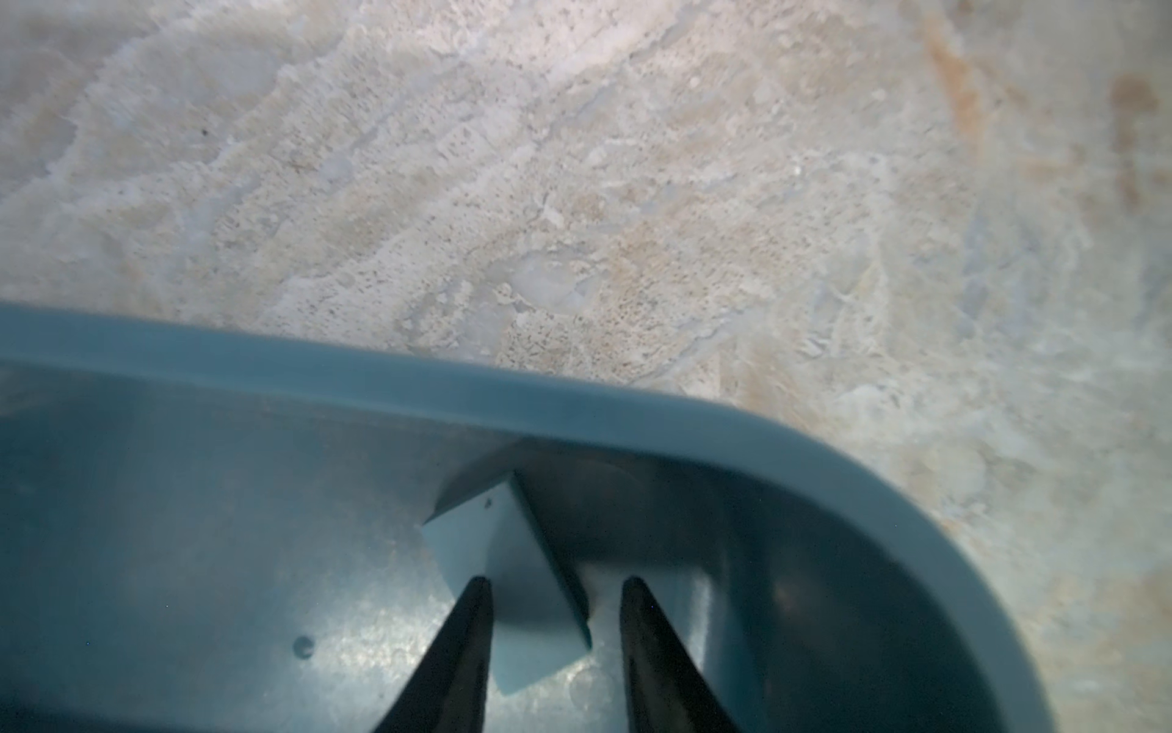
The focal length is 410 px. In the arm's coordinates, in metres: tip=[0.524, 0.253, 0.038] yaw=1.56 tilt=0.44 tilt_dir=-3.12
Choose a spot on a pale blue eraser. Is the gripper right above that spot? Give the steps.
Pale blue eraser: at (468, 539)
Where the gripper would land: (563, 594)
Gap right in the picture ≈ -0.022 m
Gap up in the picture ≈ 0.013 m
Picture right, in the arm's axes = (cos(yaw), sin(yaw)) = (cos(1.56), sin(1.56)) = (0.011, 1.000)
Picture up, in the arm's axes = (-sin(yaw), cos(yaw)) = (-1.000, 0.011)
Move = gap right · picture right + gap up · picture up = -0.022 · (0.011, 1.000) + 0.013 · (-1.000, 0.011) = (-0.013, -0.022) m
Goal = tip + move = (0.524, 0.253) + (-0.013, -0.022) = (0.511, 0.231) m
Length of the move = √((-0.013)² + (-0.022)²) = 0.026 m
Lined up (within 0.02 m)? 0.026 ≥ 0.02, so no
